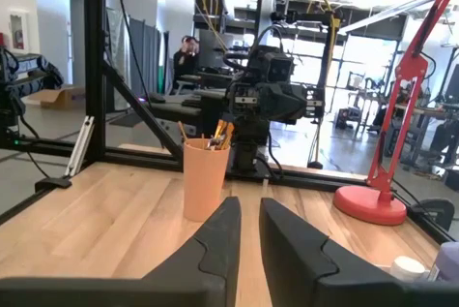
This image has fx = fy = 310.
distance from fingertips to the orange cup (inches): 15
